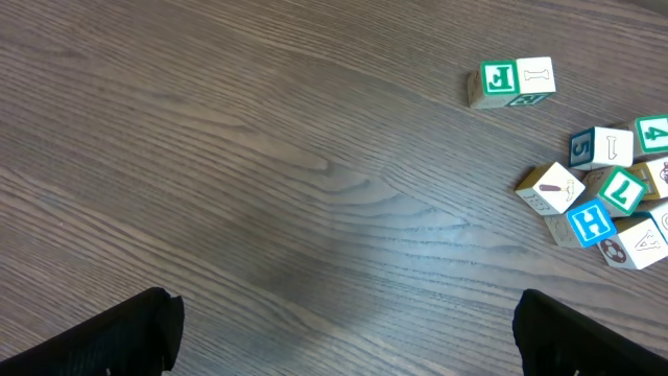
Sideways adjustment for the pale wooden cube at pixel <550, 188>?
Answer: Approximately 17.0 cm right.
How far must I push the gripper forward so the fingertips line up with the pale wooden cube at pixel <550, 188>?
Answer: 16.8 cm in the pointing direction.
